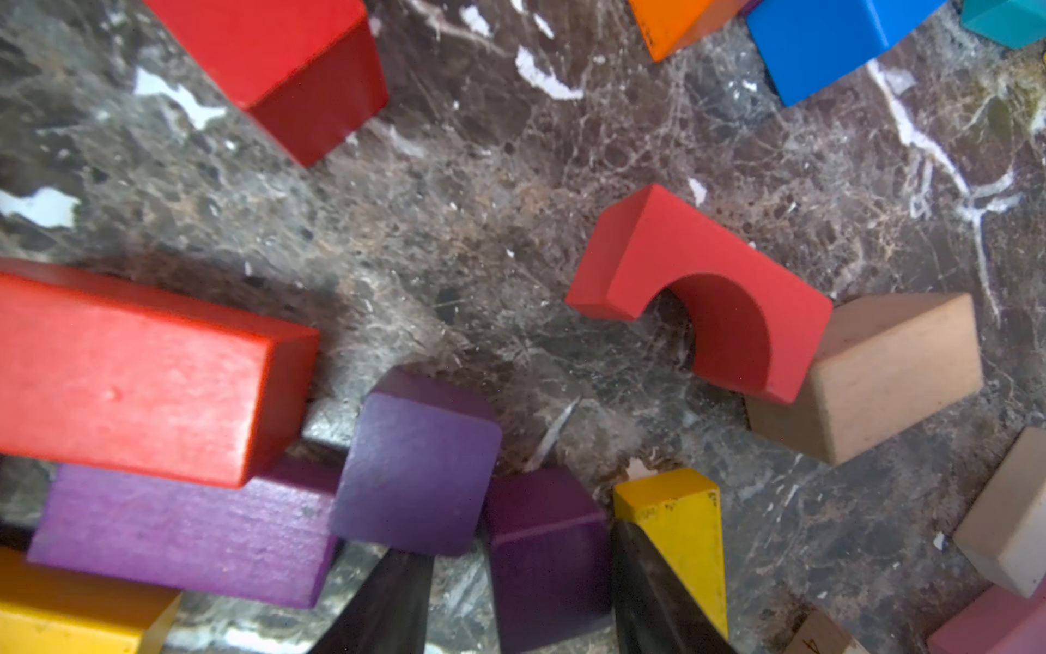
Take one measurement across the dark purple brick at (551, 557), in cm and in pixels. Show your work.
Actual size ≈ 3.0 cm
Endpoints: (490, 566), (610, 549)
Apparent size = √((610 - 490)² + (566 - 549)²) = 121 px
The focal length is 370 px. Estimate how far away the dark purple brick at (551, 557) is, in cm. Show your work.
Depth = focal length × actual size / apparent size = 370 × 3.0 / 121 = 9.2 cm
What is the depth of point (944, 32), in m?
0.13
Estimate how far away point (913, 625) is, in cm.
15.6
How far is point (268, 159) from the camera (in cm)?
9.3
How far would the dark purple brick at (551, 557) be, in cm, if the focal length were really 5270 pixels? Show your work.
Depth = focal length × actual size / apparent size = 5270 × 3.0 / 121 = 130.7 cm
